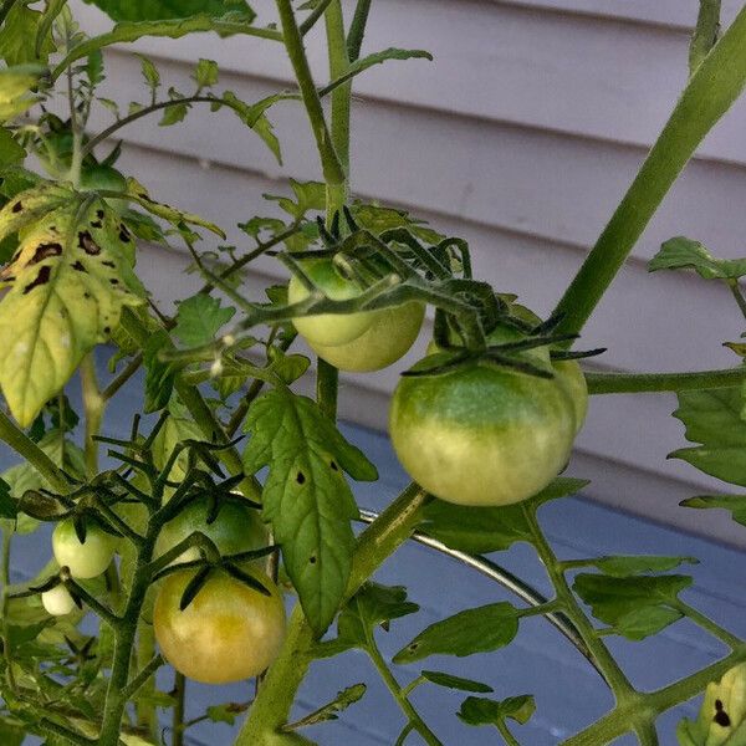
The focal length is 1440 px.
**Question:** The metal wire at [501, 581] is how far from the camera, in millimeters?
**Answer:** About 615 mm.

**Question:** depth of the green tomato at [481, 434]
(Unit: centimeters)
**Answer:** 39.0 cm.

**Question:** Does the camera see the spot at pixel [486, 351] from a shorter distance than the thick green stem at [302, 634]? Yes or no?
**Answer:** yes

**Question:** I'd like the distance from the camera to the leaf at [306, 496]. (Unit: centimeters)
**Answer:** Depth: 45.6 cm.

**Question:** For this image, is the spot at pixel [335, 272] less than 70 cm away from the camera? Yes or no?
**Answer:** yes

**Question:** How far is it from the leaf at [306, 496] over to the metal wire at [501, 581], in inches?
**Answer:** I get 7.2 in.

